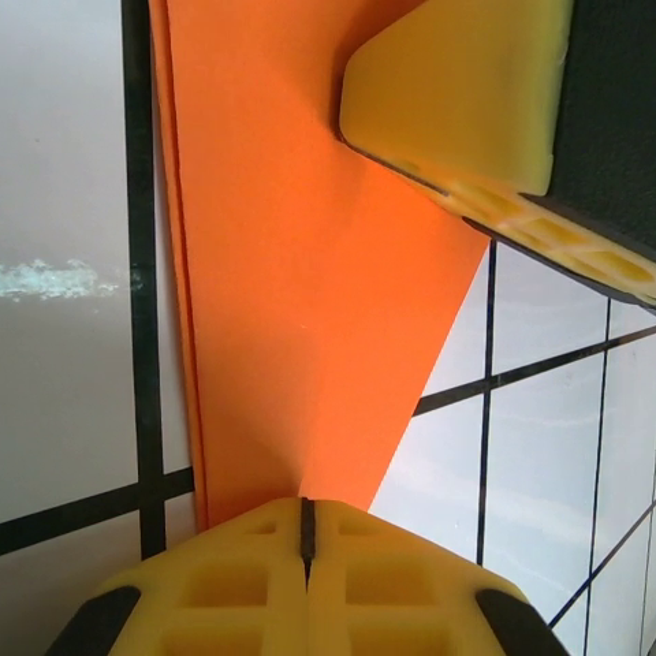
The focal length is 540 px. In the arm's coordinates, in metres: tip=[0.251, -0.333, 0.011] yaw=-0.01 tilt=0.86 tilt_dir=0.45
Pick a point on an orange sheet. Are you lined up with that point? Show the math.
Orange sheet: pixel (324, 276)
Where the gripper would land if it went straight down: (289, 519)
Gap right in the image ≈ 0.009 m
Gap up in the image ≈ 0.043 m
Image right, in the arm's axes = (cos(yaw), sin(yaw)) = (cos(-0.01), sin(-0.01)) = (1.000, -0.010)
Image up, in the arm's axes = (-sin(yaw), cos(yaw)) = (0.010, 1.000)
Move = gap right × image right + gap up × image up = 0.009 × (1.000, -0.010) + 0.043 × (0.010, 1.000) = (0.009, 0.043) m
Goal = tip + move = (0.251, -0.333) + (0.009, 0.043) = (0.260, -0.290) m
Distance to move = √(0.009² + 0.043²) = 0.044 m
Lined up (within 0.02 m)? 0.044 ≥ 0.02, so no
